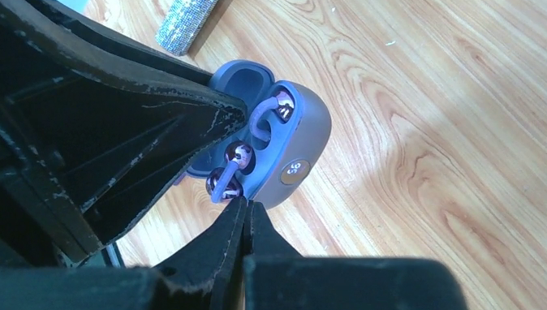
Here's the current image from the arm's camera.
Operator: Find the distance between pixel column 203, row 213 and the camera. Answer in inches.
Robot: 15.1 inches
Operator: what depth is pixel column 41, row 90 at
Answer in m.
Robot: 0.076 metres
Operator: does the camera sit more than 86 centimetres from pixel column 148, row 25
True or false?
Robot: False
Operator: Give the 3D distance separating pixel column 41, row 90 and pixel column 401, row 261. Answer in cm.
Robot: 8.1 centimetres
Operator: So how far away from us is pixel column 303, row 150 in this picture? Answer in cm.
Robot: 14.6 centimetres
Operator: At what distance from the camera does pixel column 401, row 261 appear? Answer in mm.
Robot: 34 millimetres
